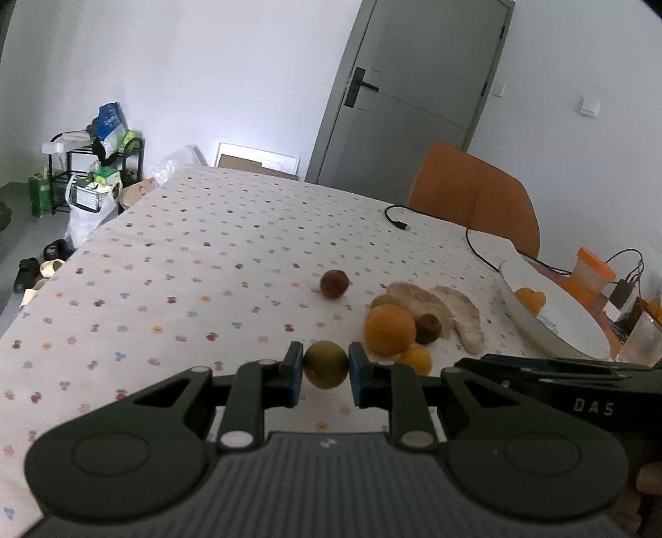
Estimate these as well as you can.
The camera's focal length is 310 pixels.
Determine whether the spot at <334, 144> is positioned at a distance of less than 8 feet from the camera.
yes

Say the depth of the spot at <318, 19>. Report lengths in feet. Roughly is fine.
~4 feet

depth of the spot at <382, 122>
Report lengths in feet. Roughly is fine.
~5 feet

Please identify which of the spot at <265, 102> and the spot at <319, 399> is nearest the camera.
the spot at <319, 399>

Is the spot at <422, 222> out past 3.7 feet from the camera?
no

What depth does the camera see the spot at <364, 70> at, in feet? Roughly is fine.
~4 feet

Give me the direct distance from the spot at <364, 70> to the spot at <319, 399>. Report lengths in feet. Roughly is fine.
~5 feet

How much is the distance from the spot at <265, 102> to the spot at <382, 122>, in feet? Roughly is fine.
~2 feet

